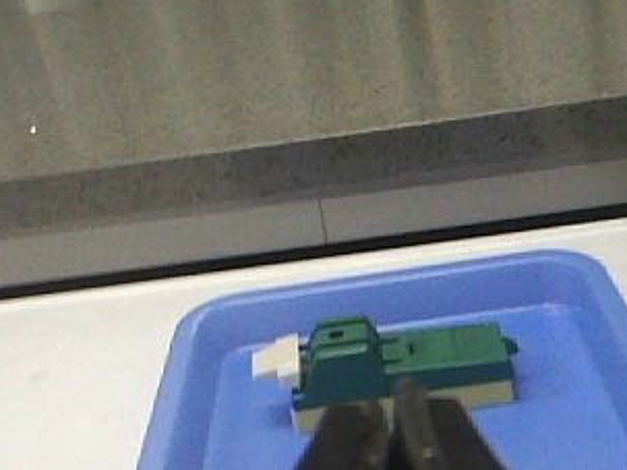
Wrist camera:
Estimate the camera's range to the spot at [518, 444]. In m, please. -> 0.512
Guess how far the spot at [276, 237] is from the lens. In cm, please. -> 74.8
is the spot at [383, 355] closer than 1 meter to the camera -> yes
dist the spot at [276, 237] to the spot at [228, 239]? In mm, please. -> 35
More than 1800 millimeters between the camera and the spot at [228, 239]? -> no
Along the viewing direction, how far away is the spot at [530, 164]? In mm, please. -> 716
